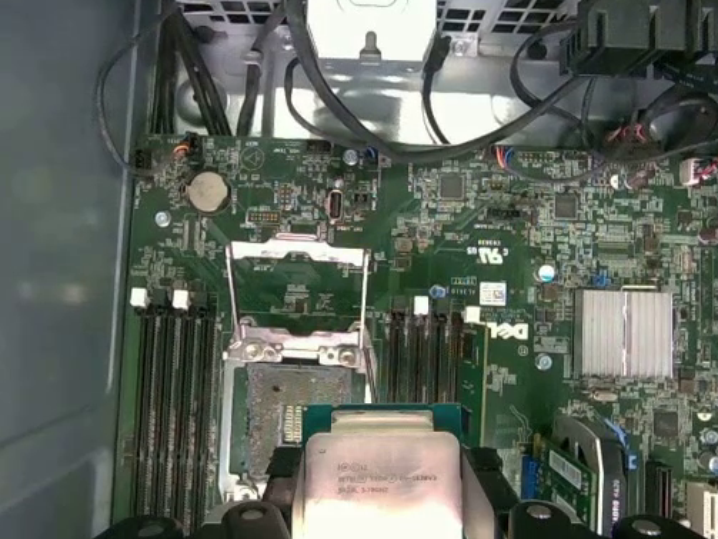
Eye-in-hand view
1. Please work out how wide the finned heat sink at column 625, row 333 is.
0.047 m
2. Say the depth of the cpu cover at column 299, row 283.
0.286 m
